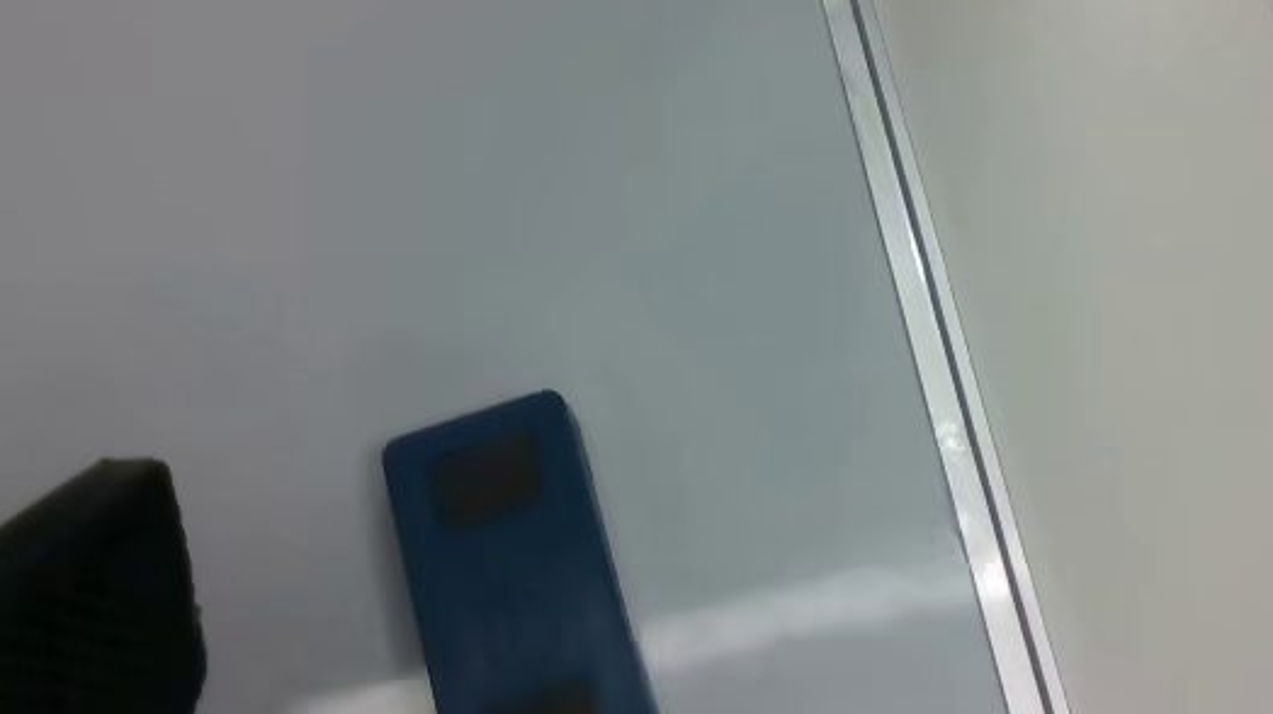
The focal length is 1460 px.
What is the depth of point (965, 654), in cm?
42.1
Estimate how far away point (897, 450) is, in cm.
44.6
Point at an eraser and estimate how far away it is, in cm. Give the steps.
Pixel: (518, 588)
Endpoints: (417, 631), (617, 586)
Size in the image = √((617 - 417)² + (631 - 586)²) = 205 px
Physical size ≈ 5.5 cm
Depth = focal length × physical size / size in the image = 1460 × 5.5 / 205 = 39.2 cm
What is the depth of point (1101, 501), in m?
0.438
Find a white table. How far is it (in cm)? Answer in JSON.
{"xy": [1089, 69], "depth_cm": 50.2}
